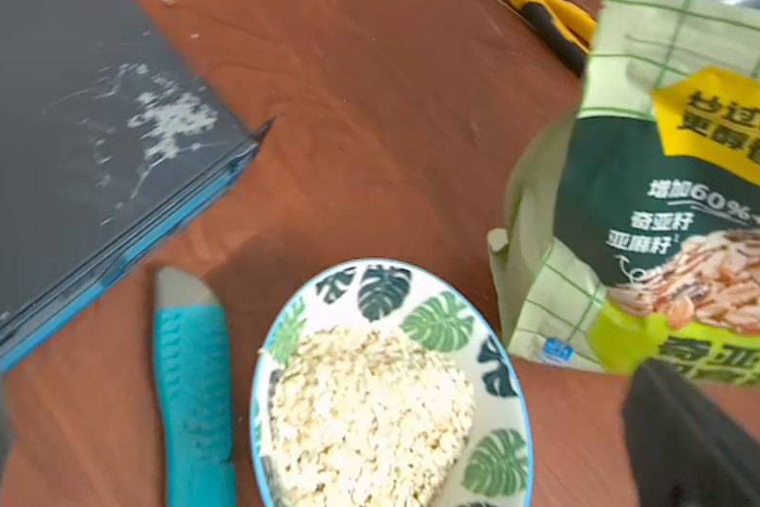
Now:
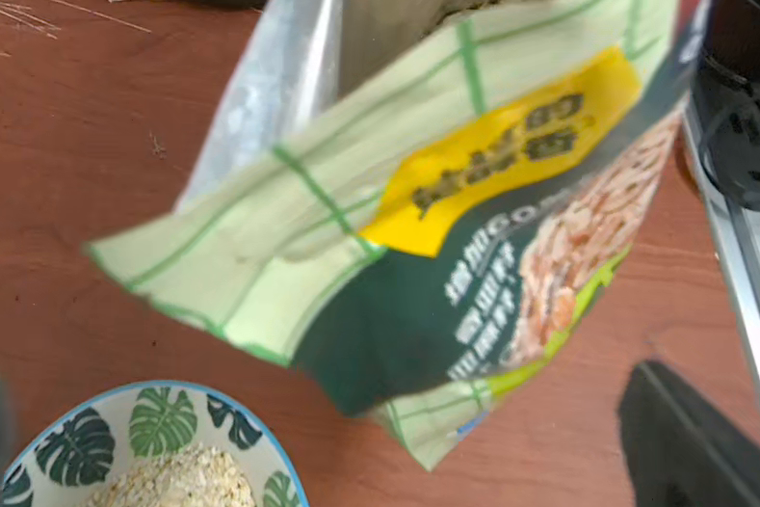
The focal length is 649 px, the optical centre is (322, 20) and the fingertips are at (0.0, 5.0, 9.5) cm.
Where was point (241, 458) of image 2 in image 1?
[482, 397]
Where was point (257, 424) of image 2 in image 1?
[516, 386]
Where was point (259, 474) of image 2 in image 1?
[491, 419]
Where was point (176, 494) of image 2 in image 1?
[430, 379]
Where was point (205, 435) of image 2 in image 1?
[463, 358]
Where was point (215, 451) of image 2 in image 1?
[462, 375]
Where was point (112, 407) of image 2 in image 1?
[420, 283]
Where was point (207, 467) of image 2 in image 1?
[453, 381]
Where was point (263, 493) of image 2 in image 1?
[487, 434]
